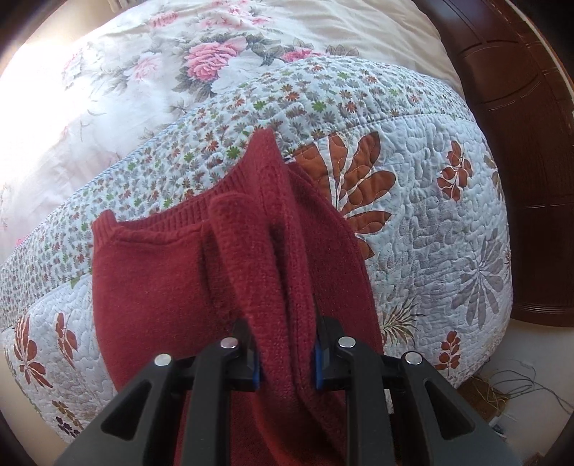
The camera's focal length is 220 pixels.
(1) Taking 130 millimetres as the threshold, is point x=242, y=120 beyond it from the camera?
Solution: Yes.
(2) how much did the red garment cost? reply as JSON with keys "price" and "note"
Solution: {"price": null, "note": "can't tell the price from a photo"}
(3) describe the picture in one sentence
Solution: A dark red garment, partly folded over itself, lies on a leaf-patterned quilt beside floral bedding, with black gripper fingers at the bottom of the view.
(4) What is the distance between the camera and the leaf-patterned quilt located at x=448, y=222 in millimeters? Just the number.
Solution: 240
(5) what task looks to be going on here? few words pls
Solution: Folding a garment
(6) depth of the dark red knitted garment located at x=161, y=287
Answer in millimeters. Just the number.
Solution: 126
